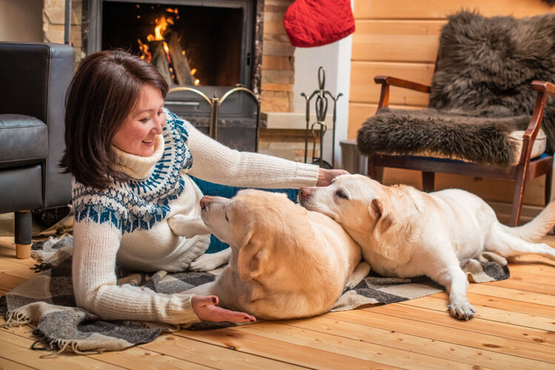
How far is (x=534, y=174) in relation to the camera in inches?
115

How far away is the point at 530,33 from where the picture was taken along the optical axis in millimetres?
3184

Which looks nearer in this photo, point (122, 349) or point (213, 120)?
point (122, 349)

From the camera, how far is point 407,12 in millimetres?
3812

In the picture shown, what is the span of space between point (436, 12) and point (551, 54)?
0.88 meters

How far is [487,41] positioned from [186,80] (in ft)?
6.18

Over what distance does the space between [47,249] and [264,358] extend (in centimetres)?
123

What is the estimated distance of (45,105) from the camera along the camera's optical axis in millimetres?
2252

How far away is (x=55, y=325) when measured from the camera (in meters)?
1.48

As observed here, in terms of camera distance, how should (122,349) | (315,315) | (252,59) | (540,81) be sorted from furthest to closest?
(252,59)
(540,81)
(315,315)
(122,349)

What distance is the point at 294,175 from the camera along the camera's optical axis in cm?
208

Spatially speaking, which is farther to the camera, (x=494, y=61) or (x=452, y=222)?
(x=494, y=61)

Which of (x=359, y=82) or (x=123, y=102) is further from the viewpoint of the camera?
(x=359, y=82)

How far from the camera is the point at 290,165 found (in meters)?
2.08

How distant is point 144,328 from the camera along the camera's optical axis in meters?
1.52

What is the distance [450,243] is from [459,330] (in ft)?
1.42

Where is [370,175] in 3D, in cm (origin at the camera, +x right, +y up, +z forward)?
(50, 5, 312)

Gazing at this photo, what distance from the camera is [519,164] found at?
2.74 m

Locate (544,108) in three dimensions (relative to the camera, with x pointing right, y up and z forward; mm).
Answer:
(1416, 406, 3045)

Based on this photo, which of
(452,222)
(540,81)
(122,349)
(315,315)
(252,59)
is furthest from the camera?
(252,59)

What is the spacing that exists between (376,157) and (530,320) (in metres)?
1.44

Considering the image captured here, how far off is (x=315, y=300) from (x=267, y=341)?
191mm

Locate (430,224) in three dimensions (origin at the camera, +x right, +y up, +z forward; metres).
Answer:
(0.53, -0.14, 1.99)
